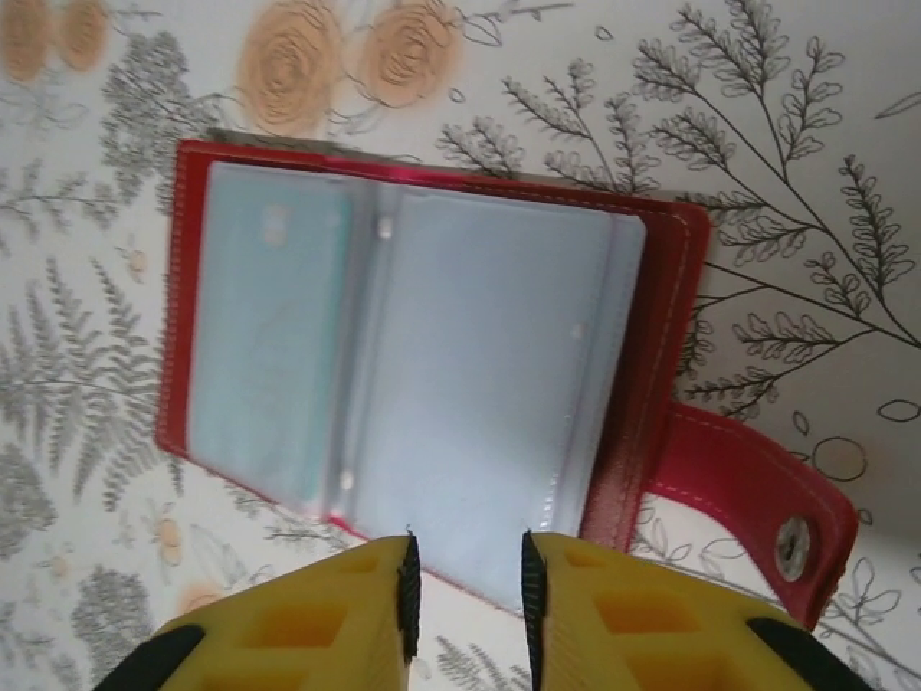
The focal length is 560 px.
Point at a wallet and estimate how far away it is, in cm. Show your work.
Pixel: (429, 351)
Edges: (484, 597), (536, 184)
Span in pixels = √((536 - 484)² + (597 - 184)²) = 416 px
True span ≈ 10.1 cm
Depth = focal length · true span / span in pixels = 560 · 10.1 / 416 = 13.6 cm
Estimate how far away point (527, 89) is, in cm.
13.3
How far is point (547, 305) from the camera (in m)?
0.123
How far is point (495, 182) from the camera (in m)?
0.136
